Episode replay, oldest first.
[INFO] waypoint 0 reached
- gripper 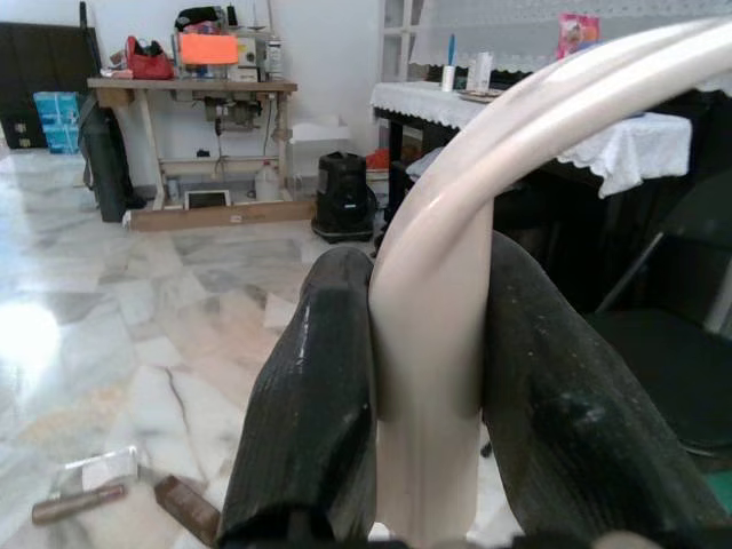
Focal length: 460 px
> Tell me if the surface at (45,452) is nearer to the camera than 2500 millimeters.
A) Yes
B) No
A
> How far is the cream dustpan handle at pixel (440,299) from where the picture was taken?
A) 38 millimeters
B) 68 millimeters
B
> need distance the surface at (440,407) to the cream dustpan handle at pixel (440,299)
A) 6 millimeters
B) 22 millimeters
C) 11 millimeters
B
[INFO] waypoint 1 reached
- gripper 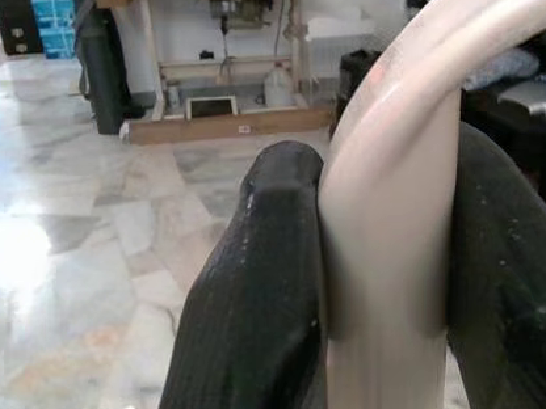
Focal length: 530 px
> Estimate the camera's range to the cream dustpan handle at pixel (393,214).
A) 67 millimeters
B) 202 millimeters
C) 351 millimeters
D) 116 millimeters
A
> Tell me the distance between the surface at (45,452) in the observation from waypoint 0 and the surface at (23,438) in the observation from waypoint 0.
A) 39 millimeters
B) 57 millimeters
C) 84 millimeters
C
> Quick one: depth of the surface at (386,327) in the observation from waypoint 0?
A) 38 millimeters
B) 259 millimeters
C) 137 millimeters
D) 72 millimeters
D
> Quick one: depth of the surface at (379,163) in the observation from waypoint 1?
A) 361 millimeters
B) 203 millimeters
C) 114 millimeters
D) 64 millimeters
D
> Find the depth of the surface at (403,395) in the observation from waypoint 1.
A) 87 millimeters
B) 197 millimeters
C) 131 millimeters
A
